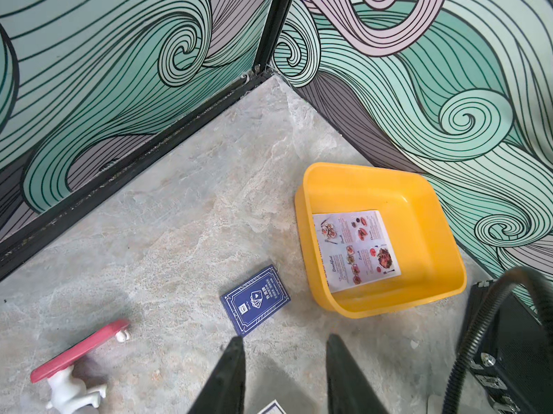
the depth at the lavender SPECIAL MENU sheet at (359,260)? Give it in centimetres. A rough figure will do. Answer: 46 centimetres
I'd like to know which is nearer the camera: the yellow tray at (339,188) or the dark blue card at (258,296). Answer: the dark blue card
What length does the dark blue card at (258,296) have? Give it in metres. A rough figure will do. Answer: 0.09 metres
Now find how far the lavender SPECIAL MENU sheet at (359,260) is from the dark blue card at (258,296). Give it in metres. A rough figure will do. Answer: 0.22 metres
